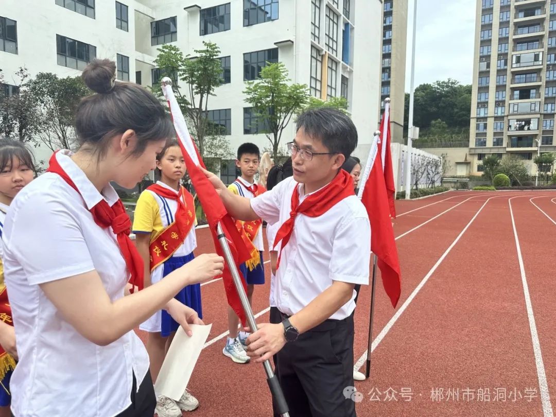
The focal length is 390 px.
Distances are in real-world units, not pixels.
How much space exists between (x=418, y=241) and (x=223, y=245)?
856 cm

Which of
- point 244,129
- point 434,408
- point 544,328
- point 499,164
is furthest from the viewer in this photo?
point 499,164

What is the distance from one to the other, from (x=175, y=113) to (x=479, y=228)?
39.2 feet

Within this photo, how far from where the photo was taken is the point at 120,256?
3.90 feet

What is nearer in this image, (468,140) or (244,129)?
(244,129)

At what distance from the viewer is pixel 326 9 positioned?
22672 millimetres

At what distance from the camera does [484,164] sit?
42.4 metres

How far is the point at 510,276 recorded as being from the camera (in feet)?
20.7

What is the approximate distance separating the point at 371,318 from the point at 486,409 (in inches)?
39.6

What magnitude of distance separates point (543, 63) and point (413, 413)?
5984 centimetres

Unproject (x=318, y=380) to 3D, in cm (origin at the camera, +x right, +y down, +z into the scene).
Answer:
(18, 75, 169)

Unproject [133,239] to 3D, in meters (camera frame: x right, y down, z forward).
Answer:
(-2.64, 0.57, 7.06)

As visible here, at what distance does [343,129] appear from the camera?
5.45ft

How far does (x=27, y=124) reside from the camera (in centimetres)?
1184

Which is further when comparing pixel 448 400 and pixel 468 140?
pixel 468 140

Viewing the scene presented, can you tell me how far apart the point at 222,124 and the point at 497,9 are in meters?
47.2

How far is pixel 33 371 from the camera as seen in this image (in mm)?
1075

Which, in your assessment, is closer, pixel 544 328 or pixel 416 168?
pixel 544 328

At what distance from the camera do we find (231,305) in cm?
184

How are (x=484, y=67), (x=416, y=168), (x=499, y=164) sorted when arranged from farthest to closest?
(x=484, y=67), (x=499, y=164), (x=416, y=168)

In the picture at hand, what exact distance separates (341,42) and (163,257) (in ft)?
83.6

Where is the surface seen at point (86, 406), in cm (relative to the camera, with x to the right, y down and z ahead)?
(-55, 57, 112)

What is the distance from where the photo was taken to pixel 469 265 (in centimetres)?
698
